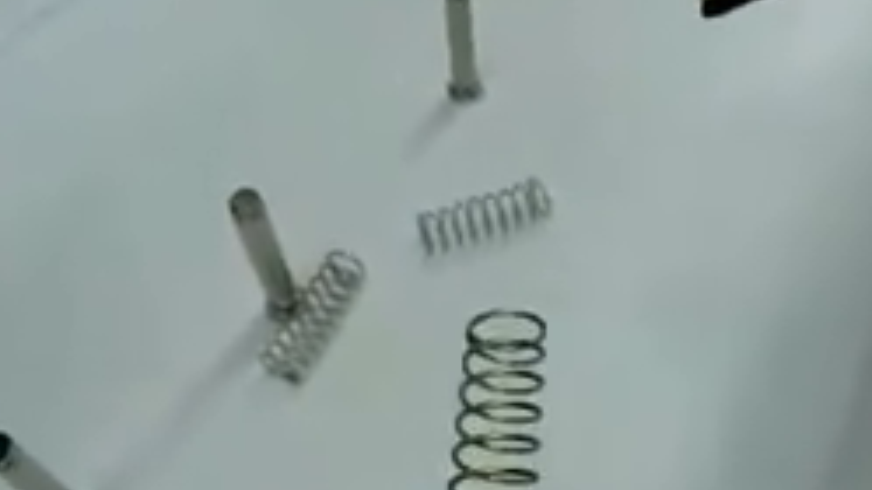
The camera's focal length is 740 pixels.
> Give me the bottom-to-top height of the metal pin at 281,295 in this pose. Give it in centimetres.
5.8 cm
